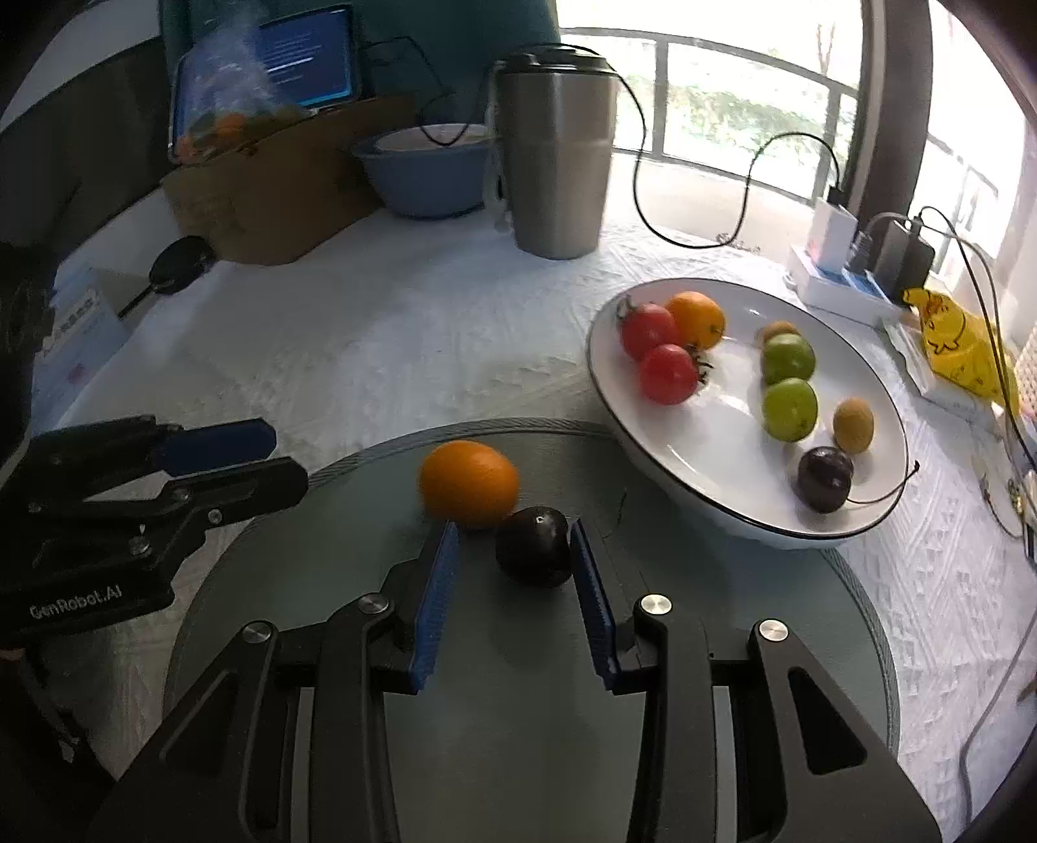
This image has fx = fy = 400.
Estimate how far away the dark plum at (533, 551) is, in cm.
13.0
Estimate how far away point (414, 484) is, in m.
0.16
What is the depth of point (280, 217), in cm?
28.3
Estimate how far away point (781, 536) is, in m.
0.11
